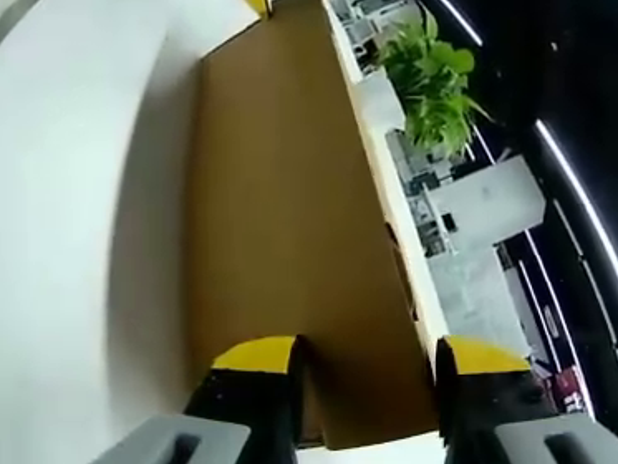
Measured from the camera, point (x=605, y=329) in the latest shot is 3.442m away.
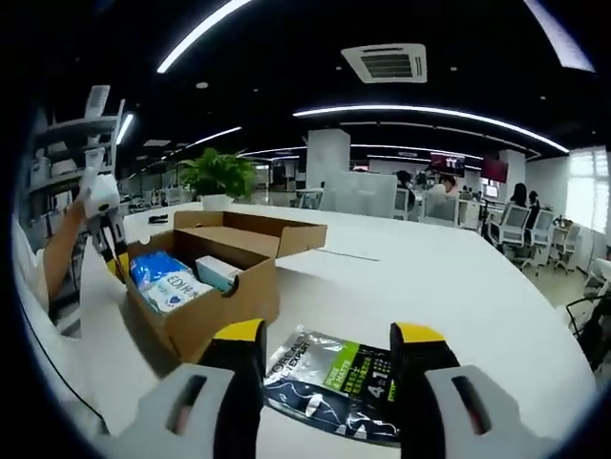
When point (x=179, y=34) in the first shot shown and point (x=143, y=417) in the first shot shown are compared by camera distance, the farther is point (x=179, y=34) in the first shot shown.
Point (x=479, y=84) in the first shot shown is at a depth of 4.255m.
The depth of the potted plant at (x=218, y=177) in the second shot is 0.727m.
